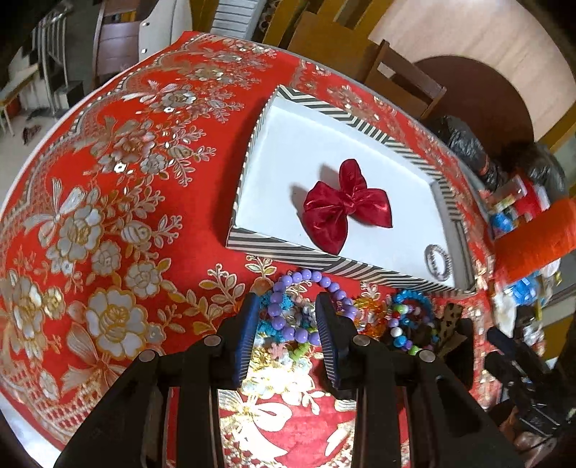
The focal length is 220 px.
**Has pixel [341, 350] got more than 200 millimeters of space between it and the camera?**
Nope

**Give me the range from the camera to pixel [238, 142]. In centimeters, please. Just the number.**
21.7

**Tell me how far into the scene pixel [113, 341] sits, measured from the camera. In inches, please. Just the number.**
4.1

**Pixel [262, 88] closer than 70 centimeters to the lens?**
Yep

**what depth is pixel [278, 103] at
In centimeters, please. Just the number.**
25.7

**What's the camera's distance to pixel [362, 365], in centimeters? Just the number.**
6.6

